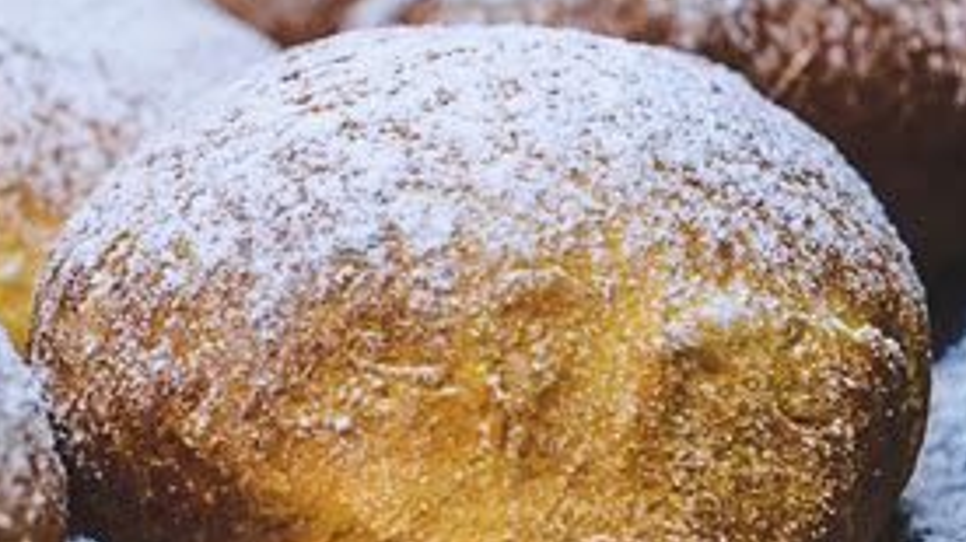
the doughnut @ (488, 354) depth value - 34 cm.
